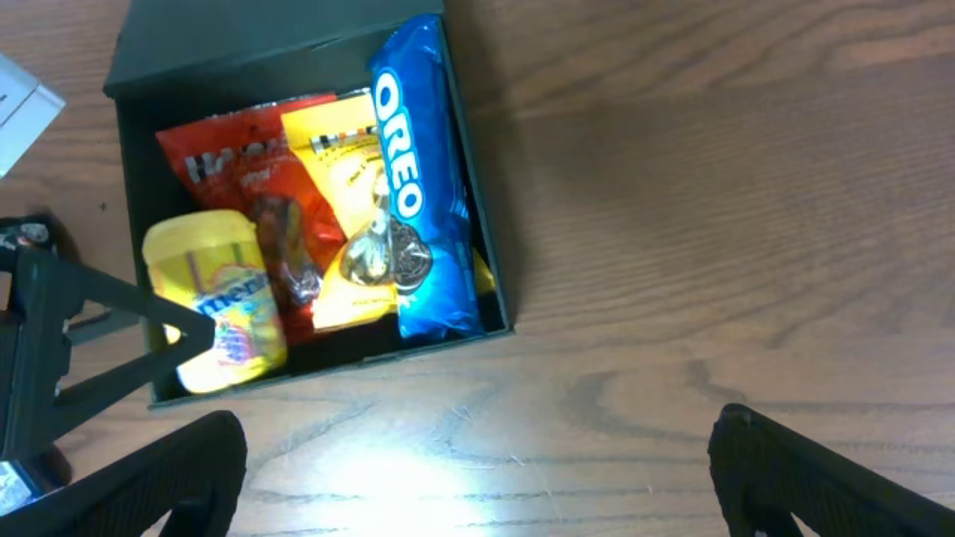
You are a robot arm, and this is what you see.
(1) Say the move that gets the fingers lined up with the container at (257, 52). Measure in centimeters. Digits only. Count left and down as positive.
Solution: (12.3, -6.8)
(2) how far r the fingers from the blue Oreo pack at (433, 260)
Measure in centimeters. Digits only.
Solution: 15.5
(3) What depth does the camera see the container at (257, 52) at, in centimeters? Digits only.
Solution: 27.1
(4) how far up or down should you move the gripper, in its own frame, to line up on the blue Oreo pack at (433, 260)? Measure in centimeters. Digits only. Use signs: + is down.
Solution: 2.8
